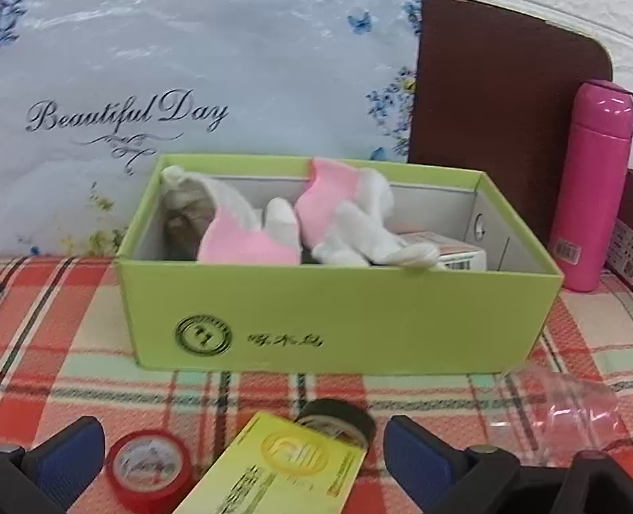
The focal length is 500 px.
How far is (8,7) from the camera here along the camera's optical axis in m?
0.32

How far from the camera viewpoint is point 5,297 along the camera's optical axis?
357 mm

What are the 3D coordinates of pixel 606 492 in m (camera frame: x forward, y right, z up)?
(0.079, 0.059, -0.044)

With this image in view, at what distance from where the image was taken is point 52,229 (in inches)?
16.63

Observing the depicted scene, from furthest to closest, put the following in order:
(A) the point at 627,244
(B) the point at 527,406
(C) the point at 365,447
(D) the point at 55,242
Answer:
(A) the point at 627,244
(D) the point at 55,242
(B) the point at 527,406
(C) the point at 365,447

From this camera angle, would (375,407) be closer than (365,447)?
No

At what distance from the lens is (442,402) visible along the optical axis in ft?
1.05

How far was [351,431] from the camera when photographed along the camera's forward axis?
0.26 m

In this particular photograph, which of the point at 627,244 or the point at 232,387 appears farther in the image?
the point at 627,244

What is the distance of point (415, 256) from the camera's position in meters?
0.28

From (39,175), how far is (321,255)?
0.871 ft

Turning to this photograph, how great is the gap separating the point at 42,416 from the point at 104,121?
24.4cm

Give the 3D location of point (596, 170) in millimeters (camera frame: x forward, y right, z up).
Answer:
(400, 256, 81)

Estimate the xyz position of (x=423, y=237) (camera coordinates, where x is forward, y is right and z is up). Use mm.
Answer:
(426, 93, 18)

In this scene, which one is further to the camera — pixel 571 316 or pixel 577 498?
pixel 571 316

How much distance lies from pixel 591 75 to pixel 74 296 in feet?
1.67

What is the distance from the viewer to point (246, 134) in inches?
15.89

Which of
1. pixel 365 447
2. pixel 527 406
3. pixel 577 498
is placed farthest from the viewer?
pixel 527 406

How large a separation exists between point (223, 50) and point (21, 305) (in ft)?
0.86

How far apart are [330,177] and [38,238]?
27.8 centimetres

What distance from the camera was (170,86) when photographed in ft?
1.23

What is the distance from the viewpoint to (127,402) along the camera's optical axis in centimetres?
28.7

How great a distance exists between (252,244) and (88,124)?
7.62 inches
